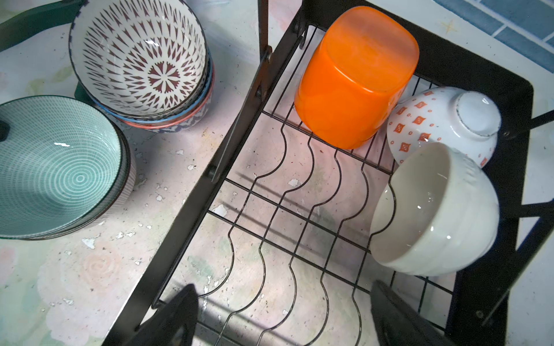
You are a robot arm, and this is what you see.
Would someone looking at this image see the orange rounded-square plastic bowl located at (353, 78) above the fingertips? Yes.
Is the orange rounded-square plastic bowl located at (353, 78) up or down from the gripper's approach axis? Up.
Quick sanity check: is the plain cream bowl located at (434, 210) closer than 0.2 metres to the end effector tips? yes
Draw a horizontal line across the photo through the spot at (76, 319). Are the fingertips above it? Yes.
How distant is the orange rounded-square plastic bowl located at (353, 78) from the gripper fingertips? Roughly 0.164 metres.
